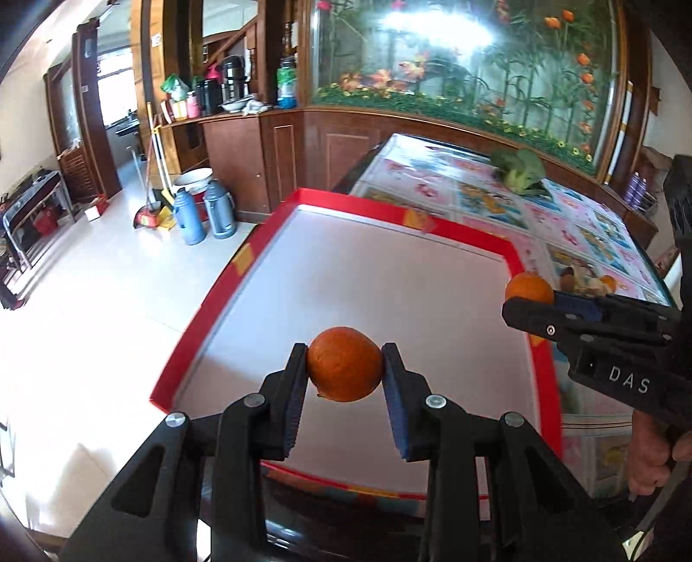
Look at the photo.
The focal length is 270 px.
The small orange fruit at (344, 362): how wide? Measure in centimeters. Roughly is fine.
Answer: 3
Tell me how far into the scene the small orange fruit at (344, 362) sits, measured from the camera. Measure in centimeters. Roughly is fine.
Answer: 10
Say the depth of the leafy green vegetable at (522, 170). Measure in centimeters. Roughly is fine.
Answer: 40
